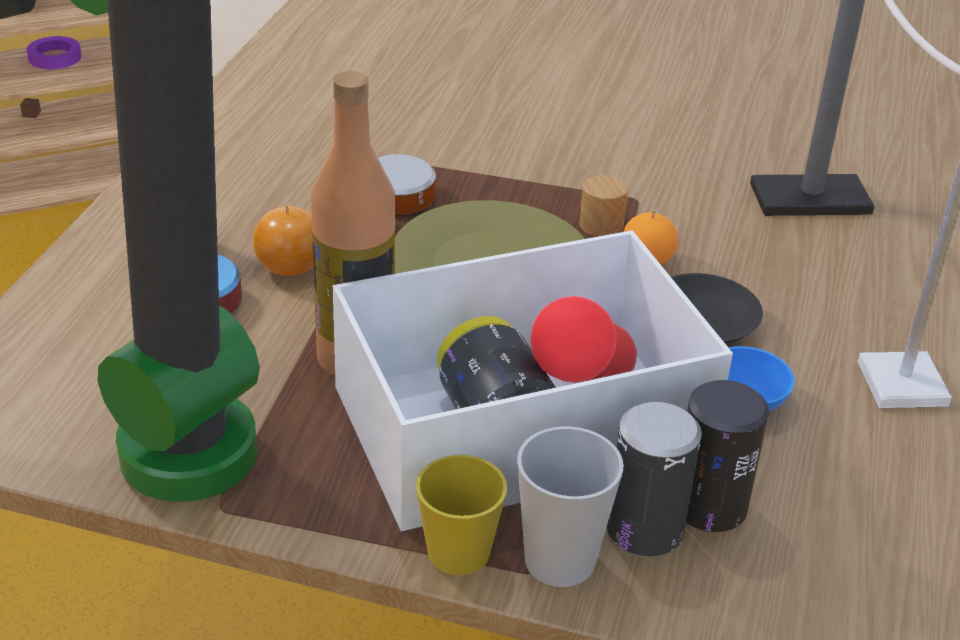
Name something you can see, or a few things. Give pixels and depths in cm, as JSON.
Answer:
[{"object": "can", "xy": [725, 453], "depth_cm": 115.1}, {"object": "cylinder", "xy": [603, 205], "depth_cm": 154.0}]

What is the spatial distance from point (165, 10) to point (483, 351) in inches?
17.43

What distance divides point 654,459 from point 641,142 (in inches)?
28.03

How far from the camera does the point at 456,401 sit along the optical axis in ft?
4.13

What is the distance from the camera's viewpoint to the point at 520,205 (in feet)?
5.19

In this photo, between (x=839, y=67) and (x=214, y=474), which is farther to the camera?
(x=839, y=67)

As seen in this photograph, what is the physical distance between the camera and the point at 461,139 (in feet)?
5.67

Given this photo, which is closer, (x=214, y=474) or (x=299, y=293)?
(x=214, y=474)

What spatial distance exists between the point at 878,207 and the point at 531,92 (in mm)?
472

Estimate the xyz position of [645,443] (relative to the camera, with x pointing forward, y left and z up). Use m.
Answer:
(1.116, -0.131, -0.098)

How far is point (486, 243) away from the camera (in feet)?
5.05

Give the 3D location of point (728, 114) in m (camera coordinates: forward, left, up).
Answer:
(1.807, -0.319, 0.264)

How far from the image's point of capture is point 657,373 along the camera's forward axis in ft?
3.92

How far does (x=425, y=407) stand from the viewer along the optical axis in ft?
4.33

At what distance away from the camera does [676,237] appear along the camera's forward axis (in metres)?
1.50

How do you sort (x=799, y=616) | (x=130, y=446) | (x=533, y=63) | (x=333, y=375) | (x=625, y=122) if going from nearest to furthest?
(x=799, y=616), (x=130, y=446), (x=333, y=375), (x=625, y=122), (x=533, y=63)

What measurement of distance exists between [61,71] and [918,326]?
227.7 centimetres

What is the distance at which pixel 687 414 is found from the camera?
3.761 feet
